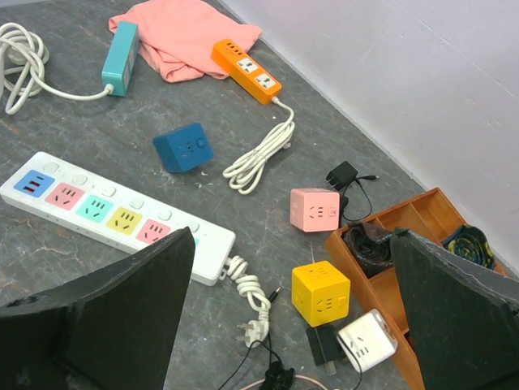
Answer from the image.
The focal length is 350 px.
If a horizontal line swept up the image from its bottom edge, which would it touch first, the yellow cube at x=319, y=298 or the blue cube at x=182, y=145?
the yellow cube
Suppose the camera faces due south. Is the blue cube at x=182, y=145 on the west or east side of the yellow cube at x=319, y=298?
east
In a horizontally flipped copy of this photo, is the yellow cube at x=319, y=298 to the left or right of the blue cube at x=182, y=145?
left
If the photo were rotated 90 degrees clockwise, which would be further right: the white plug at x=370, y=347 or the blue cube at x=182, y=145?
the blue cube
